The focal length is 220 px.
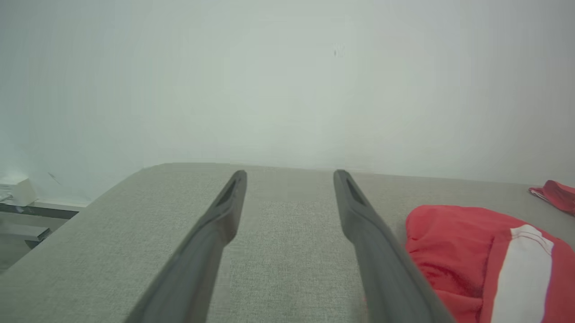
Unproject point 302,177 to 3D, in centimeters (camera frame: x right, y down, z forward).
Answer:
(2.8, 4.4, 42.5)

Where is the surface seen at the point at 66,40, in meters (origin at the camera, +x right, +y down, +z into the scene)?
(-0.567, -0.294, 0.523)

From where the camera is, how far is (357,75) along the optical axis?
0.547 m

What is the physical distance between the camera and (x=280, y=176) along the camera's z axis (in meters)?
0.424

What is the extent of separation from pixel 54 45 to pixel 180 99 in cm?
35.7

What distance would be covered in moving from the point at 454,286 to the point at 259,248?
199mm

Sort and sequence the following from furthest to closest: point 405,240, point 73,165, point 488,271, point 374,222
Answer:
point 73,165 → point 405,240 → point 488,271 → point 374,222

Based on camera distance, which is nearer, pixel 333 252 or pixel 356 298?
pixel 356 298

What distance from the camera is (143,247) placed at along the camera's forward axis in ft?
0.848

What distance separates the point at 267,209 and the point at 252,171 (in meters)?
0.137

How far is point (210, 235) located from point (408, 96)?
623 millimetres

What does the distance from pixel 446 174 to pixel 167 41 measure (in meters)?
0.848

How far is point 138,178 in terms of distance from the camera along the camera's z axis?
41.6cm

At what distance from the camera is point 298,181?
41.3 cm

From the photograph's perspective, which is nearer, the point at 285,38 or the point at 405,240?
the point at 405,240

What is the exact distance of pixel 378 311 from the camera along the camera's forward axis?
0.059m

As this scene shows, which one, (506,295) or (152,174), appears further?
(152,174)

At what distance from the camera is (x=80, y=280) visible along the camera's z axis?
8.55 inches

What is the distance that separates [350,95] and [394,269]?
55.2cm

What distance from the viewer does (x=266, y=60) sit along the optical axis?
0.537 m

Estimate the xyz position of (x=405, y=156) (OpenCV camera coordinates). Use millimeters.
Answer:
(338, 4, 629)

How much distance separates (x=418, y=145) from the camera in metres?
0.615

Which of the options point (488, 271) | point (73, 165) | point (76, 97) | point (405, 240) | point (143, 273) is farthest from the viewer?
point (73, 165)
